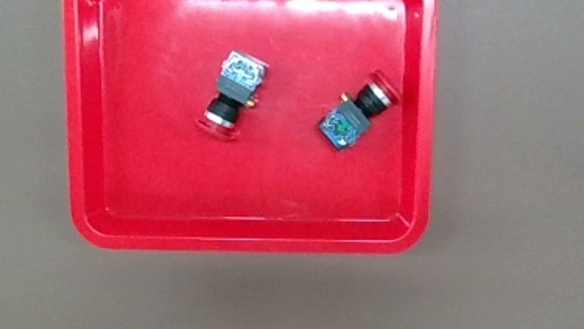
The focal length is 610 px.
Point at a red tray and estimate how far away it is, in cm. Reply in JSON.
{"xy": [151, 24], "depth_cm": 56.1}
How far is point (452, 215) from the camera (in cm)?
59.0
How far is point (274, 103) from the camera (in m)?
0.574
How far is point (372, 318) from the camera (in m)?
0.604
